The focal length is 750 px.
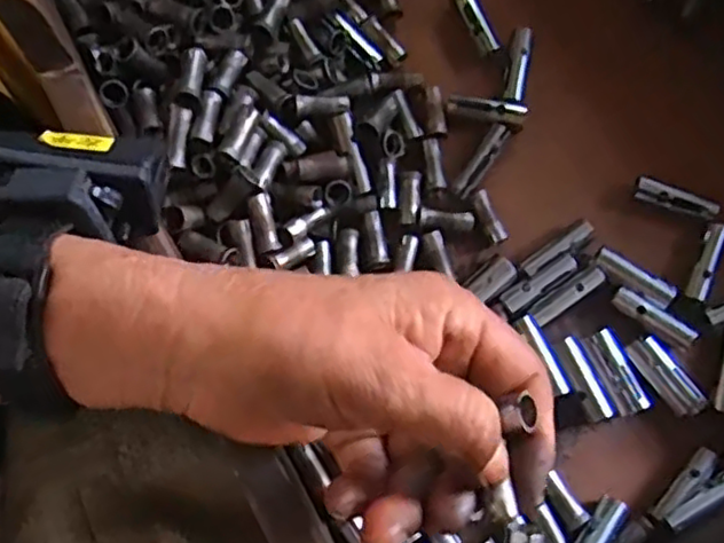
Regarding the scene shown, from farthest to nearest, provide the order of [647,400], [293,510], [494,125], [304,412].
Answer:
[494,125]
[647,400]
[293,510]
[304,412]

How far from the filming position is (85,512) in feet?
1.055

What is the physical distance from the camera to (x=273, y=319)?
8.41 inches

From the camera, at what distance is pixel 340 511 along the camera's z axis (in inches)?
8.97

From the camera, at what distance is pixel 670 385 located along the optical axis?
1.035ft

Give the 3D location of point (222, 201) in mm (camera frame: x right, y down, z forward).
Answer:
(-59, -30, 317)

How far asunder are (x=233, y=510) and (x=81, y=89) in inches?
7.65

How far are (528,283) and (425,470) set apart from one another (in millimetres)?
114

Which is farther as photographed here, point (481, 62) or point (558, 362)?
point (481, 62)

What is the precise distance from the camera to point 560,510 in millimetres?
309

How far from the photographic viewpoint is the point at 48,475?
0.325 m

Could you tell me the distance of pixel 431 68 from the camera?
0.370m

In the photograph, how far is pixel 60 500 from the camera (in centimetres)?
32.3

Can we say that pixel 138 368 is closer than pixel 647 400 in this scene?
Yes

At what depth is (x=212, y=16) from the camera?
1.074 feet

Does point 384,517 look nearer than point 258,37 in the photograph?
Yes

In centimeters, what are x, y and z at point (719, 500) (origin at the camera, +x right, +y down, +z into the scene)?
(14.7, 9.4, 30.6)

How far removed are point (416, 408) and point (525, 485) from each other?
0.178ft

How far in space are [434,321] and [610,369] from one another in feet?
0.397

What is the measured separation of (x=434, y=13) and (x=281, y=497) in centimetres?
24.1

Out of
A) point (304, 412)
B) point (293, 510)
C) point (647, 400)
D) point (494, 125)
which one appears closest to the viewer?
point (304, 412)

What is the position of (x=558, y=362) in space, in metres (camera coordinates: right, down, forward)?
(0.084, 0.039, 0.320)

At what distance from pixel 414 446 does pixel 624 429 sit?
4.88 inches
